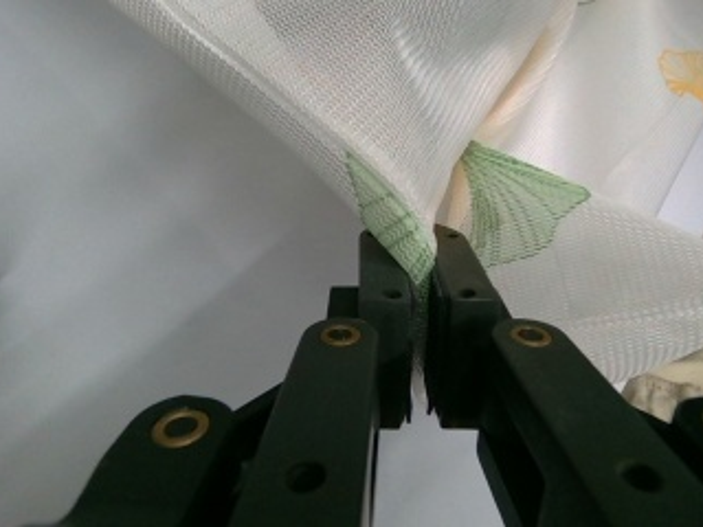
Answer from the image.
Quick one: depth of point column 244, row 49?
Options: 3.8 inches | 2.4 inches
3.8 inches
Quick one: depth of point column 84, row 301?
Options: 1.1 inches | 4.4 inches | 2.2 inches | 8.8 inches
4.4 inches
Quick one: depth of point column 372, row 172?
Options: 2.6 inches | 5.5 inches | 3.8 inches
3.8 inches
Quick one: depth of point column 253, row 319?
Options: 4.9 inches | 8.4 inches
4.9 inches
